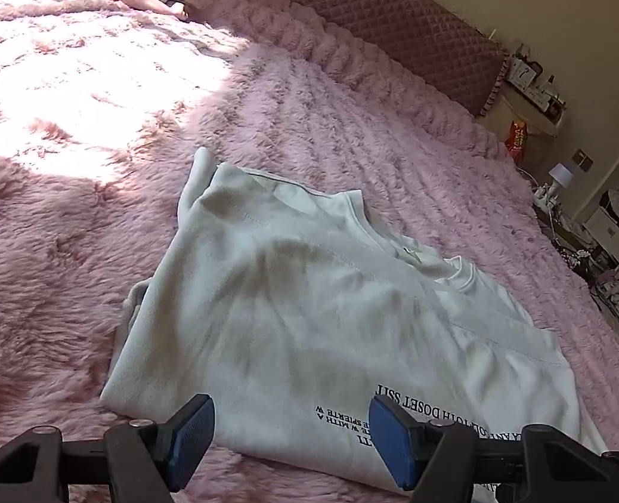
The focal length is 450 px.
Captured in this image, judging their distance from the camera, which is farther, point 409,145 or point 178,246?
point 409,145

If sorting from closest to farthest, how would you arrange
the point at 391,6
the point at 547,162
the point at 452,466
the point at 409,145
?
1. the point at 452,466
2. the point at 409,145
3. the point at 391,6
4. the point at 547,162

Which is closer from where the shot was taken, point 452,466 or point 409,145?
point 452,466

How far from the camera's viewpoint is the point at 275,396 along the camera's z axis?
0.254m

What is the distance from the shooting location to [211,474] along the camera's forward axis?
192 millimetres

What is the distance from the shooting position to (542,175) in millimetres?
2223

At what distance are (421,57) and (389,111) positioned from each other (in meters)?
0.599

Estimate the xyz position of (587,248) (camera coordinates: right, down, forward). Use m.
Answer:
(1.182, -0.041, 1.638)

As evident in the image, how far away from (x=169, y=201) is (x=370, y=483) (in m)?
0.258

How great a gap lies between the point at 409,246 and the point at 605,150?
8.756 ft

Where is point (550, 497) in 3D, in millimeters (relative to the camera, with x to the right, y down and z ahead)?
(42, 41, 60)

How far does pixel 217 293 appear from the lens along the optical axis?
0.282 metres

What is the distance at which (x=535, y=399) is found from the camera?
42.6cm

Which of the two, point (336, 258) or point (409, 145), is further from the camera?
point (409, 145)

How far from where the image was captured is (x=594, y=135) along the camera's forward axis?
2.351 metres

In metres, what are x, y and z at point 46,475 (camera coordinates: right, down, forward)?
(-0.050, 0.041, 0.065)

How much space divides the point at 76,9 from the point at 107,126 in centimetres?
56.1

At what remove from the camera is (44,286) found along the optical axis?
225 millimetres

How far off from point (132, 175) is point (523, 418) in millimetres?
431

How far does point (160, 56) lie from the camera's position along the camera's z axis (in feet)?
2.267

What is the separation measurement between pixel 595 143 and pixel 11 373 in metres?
3.066

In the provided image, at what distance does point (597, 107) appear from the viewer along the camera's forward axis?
7.369ft

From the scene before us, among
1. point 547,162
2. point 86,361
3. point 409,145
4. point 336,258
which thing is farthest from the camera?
point 547,162
